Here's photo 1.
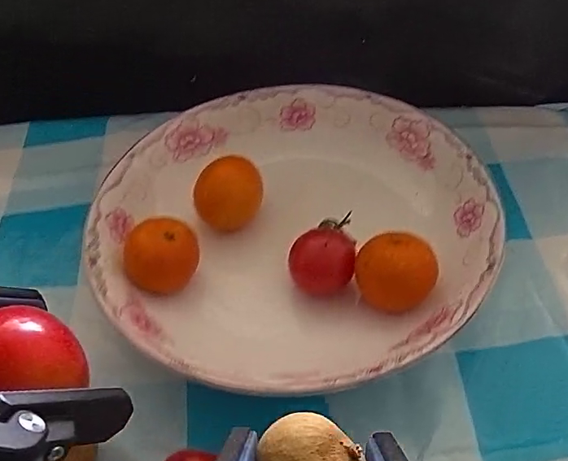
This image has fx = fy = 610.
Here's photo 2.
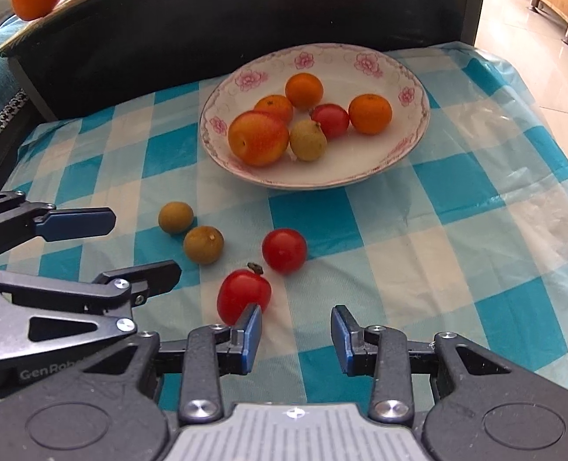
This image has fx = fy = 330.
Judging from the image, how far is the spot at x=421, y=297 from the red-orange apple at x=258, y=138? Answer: 14.7 cm.
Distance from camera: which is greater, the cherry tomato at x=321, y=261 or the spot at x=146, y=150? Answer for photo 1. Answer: The spot at x=146, y=150.
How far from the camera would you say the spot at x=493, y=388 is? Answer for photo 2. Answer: 5.5 cm.
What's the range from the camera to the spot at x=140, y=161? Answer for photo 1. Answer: 29.5 cm.
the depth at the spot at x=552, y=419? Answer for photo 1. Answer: 21.5 cm.
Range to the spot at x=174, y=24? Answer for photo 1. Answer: 33.4 cm.
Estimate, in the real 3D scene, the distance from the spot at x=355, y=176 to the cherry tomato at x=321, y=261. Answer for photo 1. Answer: 7.4 cm.
